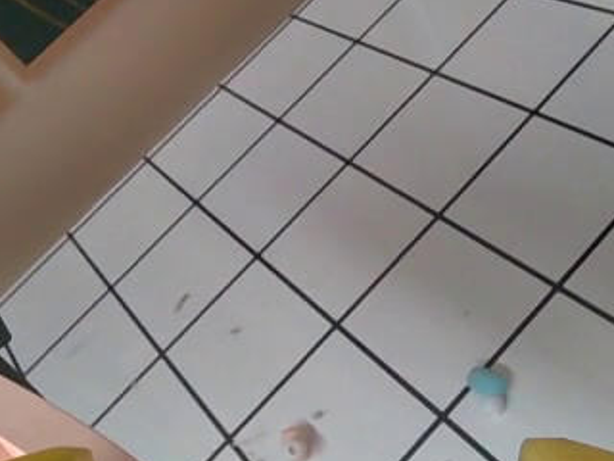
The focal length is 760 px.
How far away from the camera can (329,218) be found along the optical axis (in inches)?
21.99

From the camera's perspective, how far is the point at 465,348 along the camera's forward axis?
44.8 centimetres

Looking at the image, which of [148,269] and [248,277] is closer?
[248,277]

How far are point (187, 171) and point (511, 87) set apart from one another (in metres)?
0.288

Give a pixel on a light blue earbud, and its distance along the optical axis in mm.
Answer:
[490, 388], 415 mm

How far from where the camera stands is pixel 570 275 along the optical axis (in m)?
0.443

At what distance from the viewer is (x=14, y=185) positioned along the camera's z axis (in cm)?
73.0

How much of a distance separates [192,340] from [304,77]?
260 millimetres

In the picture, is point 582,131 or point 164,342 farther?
point 164,342

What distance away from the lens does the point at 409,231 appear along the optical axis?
517 mm

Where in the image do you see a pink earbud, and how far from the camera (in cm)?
[296, 444], 46.1 cm

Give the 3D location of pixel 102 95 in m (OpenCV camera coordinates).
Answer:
(-0.203, -0.135, 0.745)

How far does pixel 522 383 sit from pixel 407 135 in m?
0.219

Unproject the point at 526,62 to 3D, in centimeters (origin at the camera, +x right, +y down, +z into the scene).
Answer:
(16.2, -12.4, 55.7)

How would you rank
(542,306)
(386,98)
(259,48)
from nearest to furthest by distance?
1. (542,306)
2. (386,98)
3. (259,48)

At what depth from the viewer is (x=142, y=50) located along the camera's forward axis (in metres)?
0.752

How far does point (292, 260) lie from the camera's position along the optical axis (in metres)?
0.552

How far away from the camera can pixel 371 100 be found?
2.007 feet

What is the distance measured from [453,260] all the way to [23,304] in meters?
0.395
